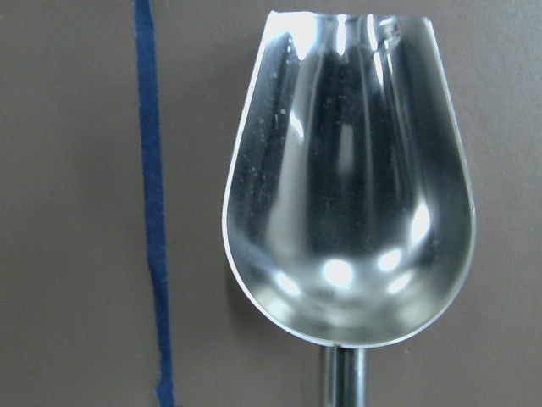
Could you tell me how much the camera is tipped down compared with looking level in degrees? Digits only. 88
